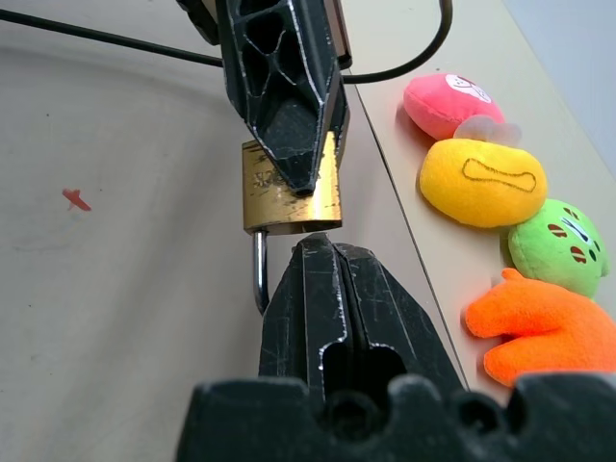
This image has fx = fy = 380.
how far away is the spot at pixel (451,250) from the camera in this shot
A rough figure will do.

~12 in

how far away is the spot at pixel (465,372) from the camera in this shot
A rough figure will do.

~10 in

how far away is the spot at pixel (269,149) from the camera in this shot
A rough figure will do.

~4 in

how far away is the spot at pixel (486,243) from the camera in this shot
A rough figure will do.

~13 in

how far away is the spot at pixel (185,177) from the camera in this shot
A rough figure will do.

~9 in

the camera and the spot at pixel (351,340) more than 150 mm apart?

no

